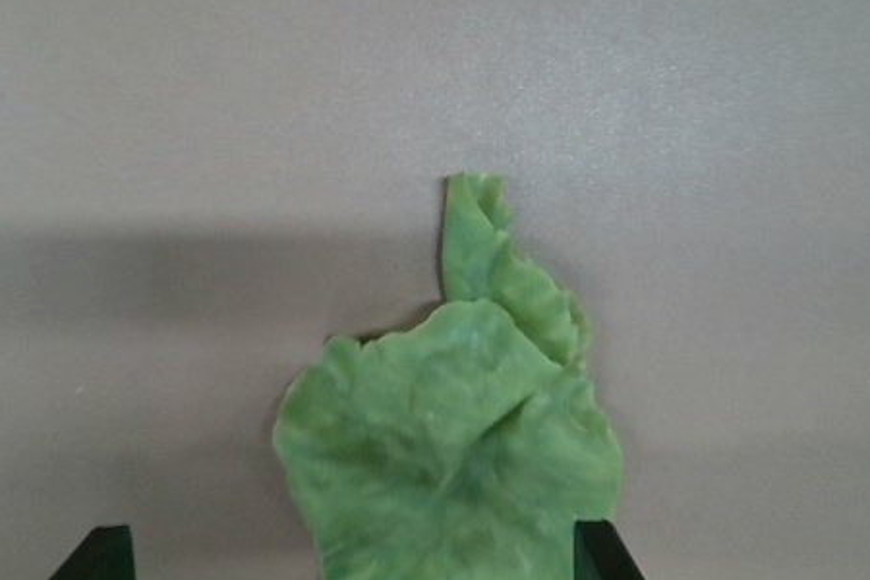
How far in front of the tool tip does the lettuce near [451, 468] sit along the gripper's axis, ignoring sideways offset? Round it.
Estimated 0.06 meters.
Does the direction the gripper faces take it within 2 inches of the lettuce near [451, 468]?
Yes.
